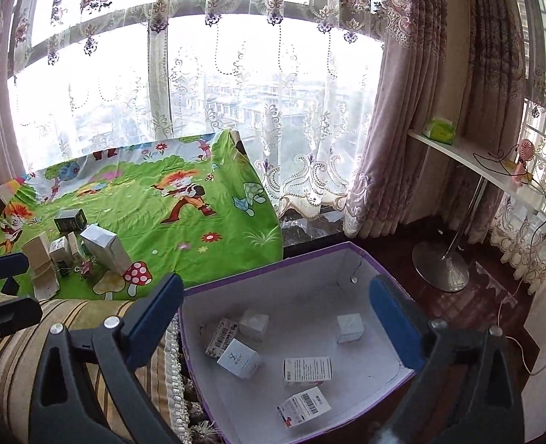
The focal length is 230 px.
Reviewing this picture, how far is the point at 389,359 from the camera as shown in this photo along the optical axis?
309 millimetres

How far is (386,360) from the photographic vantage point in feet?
1.01

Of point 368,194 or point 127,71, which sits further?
point 368,194

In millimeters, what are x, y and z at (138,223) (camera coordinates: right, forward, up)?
(-284, 429, -7)

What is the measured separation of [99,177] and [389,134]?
111.7cm

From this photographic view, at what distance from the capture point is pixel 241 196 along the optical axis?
48.1 cm

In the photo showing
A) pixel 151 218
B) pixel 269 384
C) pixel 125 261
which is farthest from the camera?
pixel 151 218

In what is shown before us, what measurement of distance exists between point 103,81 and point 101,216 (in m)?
0.52

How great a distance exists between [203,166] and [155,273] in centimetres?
40.6

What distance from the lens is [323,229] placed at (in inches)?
49.50

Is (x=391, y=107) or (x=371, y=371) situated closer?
(x=371, y=371)

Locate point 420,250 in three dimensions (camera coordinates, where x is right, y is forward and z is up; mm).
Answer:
(899, 1199, -191)

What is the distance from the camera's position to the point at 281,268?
0.36 meters

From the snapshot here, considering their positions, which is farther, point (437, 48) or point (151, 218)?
point (437, 48)

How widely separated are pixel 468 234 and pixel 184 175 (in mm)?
1682

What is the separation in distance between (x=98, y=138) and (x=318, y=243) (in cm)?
113.7

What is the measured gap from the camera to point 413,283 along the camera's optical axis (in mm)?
1033

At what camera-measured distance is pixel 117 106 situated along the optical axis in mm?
633

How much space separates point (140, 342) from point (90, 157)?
34.74 inches

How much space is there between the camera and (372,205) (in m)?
1.06

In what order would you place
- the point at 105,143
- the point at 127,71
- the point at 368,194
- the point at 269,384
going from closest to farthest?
the point at 269,384
the point at 127,71
the point at 105,143
the point at 368,194

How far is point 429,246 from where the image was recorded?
122.0cm

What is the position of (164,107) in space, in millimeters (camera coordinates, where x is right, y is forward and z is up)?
(-391, 687, 400)
